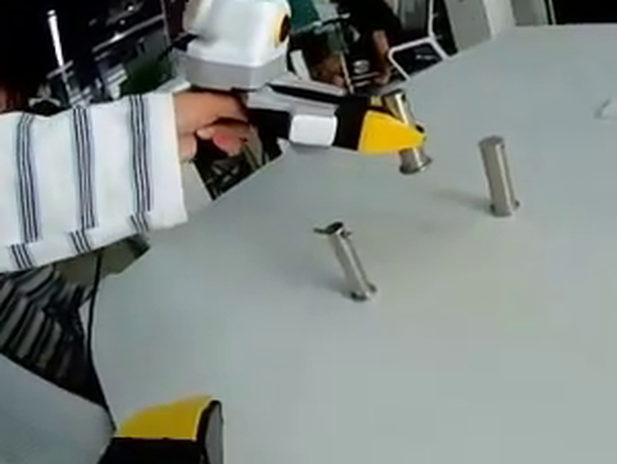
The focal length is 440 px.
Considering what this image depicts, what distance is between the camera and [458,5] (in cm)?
313.8

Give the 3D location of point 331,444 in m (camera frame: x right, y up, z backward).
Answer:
(0.007, -0.120, -0.229)

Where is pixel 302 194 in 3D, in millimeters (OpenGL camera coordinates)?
(-8, 46, -540)

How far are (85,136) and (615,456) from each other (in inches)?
14.67

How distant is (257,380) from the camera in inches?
11.74

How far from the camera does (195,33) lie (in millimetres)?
275

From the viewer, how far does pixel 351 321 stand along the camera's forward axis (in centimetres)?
31.0

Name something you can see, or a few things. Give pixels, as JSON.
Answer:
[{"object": "striped sleeve", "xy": [15, 198]}]

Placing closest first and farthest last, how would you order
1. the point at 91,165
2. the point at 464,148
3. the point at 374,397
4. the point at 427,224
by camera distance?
the point at 374,397 → the point at 91,165 → the point at 427,224 → the point at 464,148

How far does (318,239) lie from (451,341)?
0.202 m

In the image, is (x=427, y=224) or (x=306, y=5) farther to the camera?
(x=306, y=5)

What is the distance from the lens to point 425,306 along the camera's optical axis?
0.289 m

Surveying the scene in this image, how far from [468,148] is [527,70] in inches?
12.15

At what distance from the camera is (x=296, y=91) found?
337 millimetres

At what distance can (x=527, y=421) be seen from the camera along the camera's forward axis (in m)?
0.184

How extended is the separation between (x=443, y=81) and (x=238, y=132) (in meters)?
0.553

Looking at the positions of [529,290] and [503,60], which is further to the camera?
[503,60]

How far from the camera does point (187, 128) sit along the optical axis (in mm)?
312
